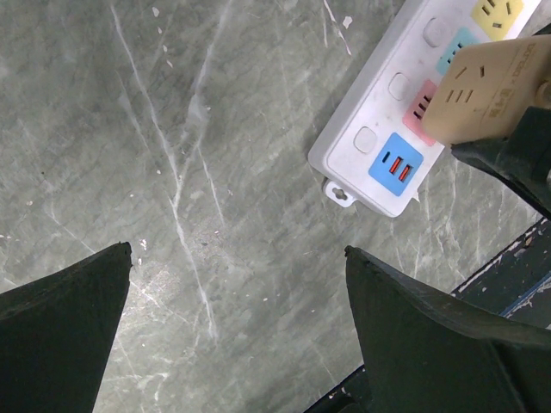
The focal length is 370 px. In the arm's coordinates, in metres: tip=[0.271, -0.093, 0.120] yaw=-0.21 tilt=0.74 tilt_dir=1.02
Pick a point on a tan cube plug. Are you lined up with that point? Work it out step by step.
Tan cube plug: pixel (510, 75)
Where the gripper would land if it went straight down: (196, 203)
Gap right in the picture ≈ 0.142 m
Gap up in the picture ≈ 0.077 m
Picture right, in the arm's axes = (cos(yaw), sin(yaw)) = (cos(-0.21), sin(-0.21)) = (0.978, -0.208)
Picture up, in the arm's axes = (-sin(yaw), cos(yaw)) = (0.208, 0.978)
Move = gap right · picture right + gap up · picture up = 0.142 · (0.978, -0.208) + 0.077 · (0.208, 0.978) = (0.155, 0.046) m
New position = tip + move = (0.271, -0.093) + (0.155, 0.046) = (0.426, -0.047) m
Distance to move = √(0.155² + 0.046²) = 0.162 m
Lined up (within 0.02 m)? 0.162 ≥ 0.02, so no
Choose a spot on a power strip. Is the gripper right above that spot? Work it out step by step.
Power strip: pixel (373, 152)
Where the gripper would land if it went straight down: (196, 203)
Gap right in the picture ≈ 0.114 m
Gap up in the picture ≈ 0.036 m
Picture right, in the arm's axes = (cos(yaw), sin(yaw)) = (cos(-0.21), sin(-0.21)) = (0.978, -0.208)
Picture up, in the arm's axes = (-sin(yaw), cos(yaw)) = (0.208, 0.978)
Move = gap right · picture right + gap up · picture up = 0.114 · (0.978, -0.208) + 0.036 · (0.208, 0.978) = (0.119, 0.011) m
New position = tip + move = (0.271, -0.093) + (0.119, 0.011) = (0.390, -0.082) m
Distance to move = √(0.119² + 0.011²) = 0.120 m
Lined up (within 0.02 m)? 0.120 ≥ 0.02, so no
